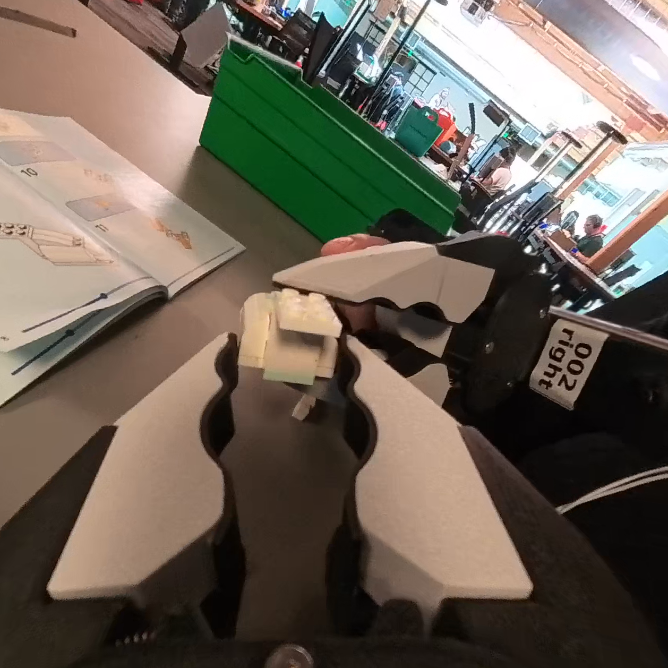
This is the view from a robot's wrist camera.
* **depth of the point at 106,506:** 6.8 cm.
* **farther one between the point at 274,604 and the point at 387,71:** The point at 387,71.
* **distance camera to the point at 73,450:** 14.7 cm.
* **d(the point at 413,604, the point at 73,450):** 14.1 cm.
* **farther of the point at 42,412 and the point at 659,59:** The point at 659,59.
* **the point at 413,604 camera distance:** 5.8 cm.
